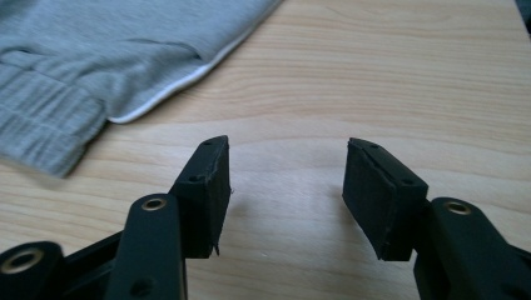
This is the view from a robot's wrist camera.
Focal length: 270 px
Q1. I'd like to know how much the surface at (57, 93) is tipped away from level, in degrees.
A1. Around 11 degrees

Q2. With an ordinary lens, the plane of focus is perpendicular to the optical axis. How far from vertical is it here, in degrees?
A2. Around 58 degrees

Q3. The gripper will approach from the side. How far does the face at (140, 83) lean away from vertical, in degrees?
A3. Around 40 degrees

